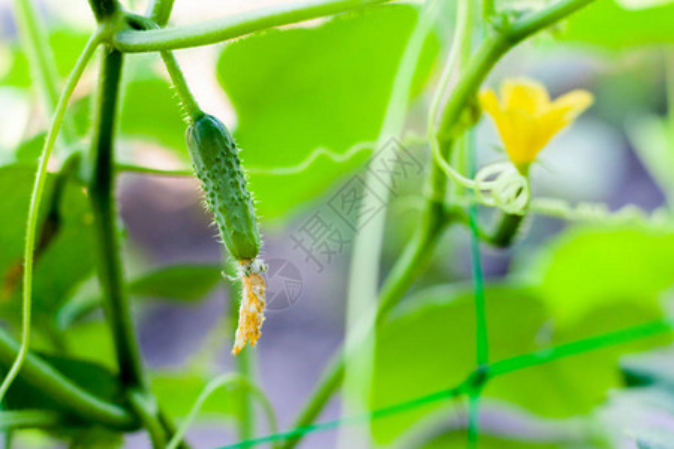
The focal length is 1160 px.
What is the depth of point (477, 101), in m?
0.336
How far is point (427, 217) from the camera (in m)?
0.386
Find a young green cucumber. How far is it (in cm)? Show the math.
Pixel: (229, 216)
Opposite edges: (205, 114), (256, 341)
Apparent size = sqrt((256 - 205)**2 + (341 - 114)**2) = 233 px
True size ~ 5.7 cm
Distance from the camera = focal length * true size / apparent size = 1160 * 5.7 / 233 = 28.4 cm
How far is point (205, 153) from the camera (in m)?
0.282
